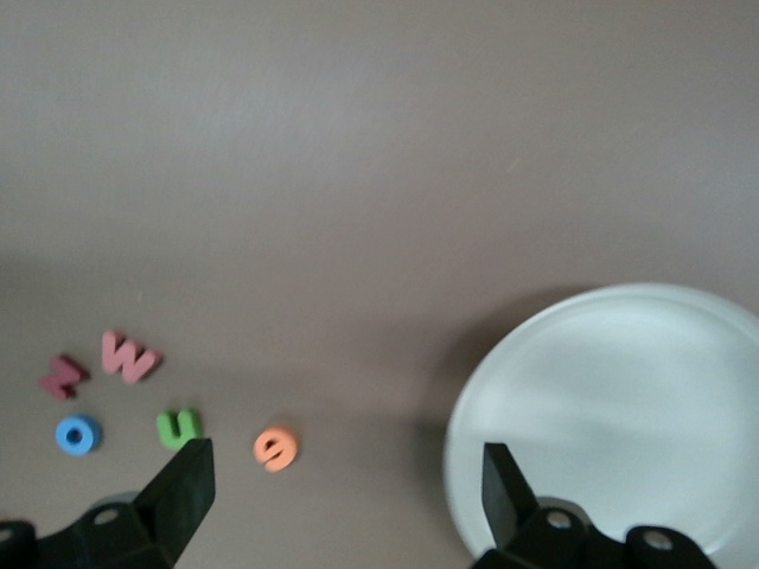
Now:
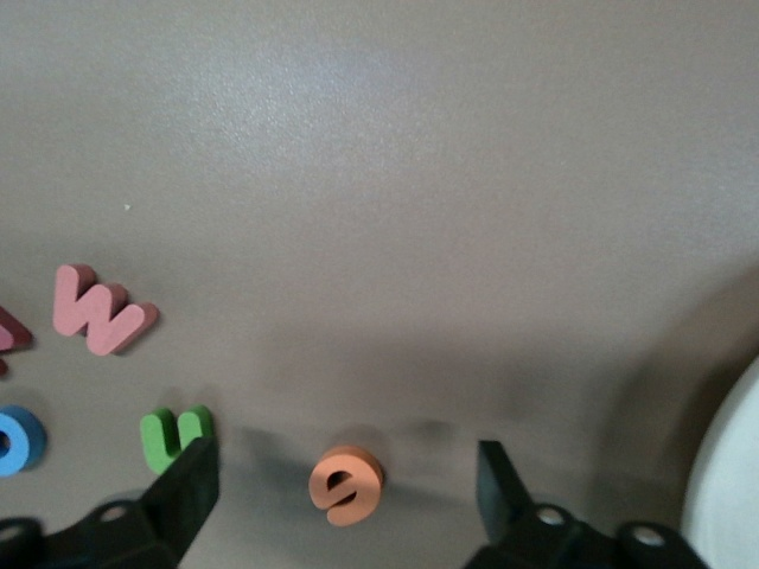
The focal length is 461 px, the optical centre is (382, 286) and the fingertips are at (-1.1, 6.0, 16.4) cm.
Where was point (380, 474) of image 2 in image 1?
[296, 438]
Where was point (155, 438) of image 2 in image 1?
[166, 427]
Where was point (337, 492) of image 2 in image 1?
[270, 451]
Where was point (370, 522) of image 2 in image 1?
[291, 467]
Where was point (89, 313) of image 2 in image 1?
[122, 359]
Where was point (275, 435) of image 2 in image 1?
[234, 420]
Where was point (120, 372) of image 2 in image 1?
[143, 391]
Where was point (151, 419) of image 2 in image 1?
[162, 416]
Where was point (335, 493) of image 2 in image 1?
[269, 452]
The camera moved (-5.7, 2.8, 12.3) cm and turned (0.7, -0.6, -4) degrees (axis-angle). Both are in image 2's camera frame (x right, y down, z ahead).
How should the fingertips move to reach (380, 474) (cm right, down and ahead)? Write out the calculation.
Same point in image 1: (296, 438)
Lens distortion: small
Corrected for the turn = (296, 438) rotated by (-0.7, 0.6, 4) degrees = (290, 438)
Shift in x = 290 − 380 = -90 px
Pixels from centre = 290 − 382 = -92 px
Depth = (focal length × move right − pixels from centre × move ahead) ÷ shift = (461 × (-5.7) − (-92) × 12.3) ÷ (-90) = (-2627.7 − (-1131.6)) ÷ (-90) = -1496.1 ÷ (-90) = 16.6 cm
Right of the camera = (x − centre x) × depth ÷ focal length = (380 − 382) × 16.6 ÷ 461 = -0.1 cm
Down from the camera = (y − centre y) × depth ÷ focal length = (474 − 286) × 16.6 ÷ 461 = 6.8 cm
From the fingertips = (right, down, depth) − fingertips = (-0.1, 6.8, 16.6) − (-1.1, 6.0, 16.4) = (1.0, 0.8, 0.2) cm
Would the fingertips close on that exact spot? yes
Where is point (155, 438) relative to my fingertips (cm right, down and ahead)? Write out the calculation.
Same point in image 1: (166, 427)
Lens distortion: small, but there's too little parallax to triangulate reliably
Depth by eye ≈ 16.6 cm
Right of the camera = (x − centre x) × depth ÷ focal length = (155 − 382) × 16.6 ÷ 461 = -8.2 cm
Down from the camera = (y − centre y) × depth ÷ focal length = (438 − 286) × 16.6 ÷ 461 = 5.5 cm
From the fingertips = (right, down, depth) − fingertips = (-8.2, 5.5, 16.6) − (-1.1, 6.0, 16.4) = (-7.1, -0.5, 0.2) cm
Would the fingertips close on that exact spot? no
